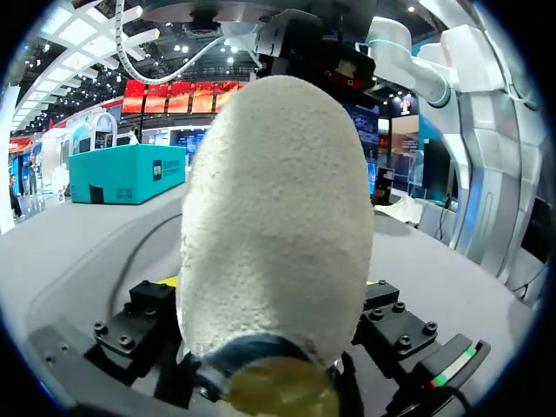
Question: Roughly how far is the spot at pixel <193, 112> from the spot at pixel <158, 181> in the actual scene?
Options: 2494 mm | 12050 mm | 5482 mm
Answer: 5482 mm

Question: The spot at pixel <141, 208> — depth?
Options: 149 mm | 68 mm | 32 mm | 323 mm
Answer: 323 mm

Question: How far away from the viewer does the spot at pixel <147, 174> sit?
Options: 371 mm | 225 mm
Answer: 371 mm

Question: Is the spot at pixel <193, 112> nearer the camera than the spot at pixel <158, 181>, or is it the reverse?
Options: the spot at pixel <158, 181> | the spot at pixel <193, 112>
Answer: the spot at pixel <158, 181>

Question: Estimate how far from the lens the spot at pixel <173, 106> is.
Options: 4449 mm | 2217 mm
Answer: 4449 mm

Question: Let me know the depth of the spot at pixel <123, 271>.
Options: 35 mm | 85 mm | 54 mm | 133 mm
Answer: 133 mm

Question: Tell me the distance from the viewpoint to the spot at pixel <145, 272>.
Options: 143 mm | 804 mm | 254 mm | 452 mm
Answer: 143 mm

